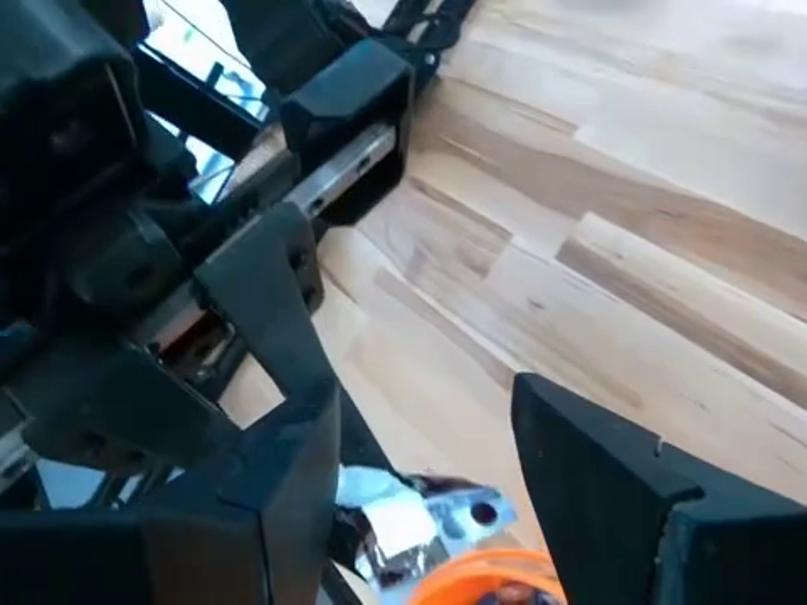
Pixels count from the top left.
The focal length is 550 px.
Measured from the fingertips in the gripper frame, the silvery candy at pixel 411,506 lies 0.6 centimetres to the left, 1.2 centimetres down and 1.8 centimetres back.
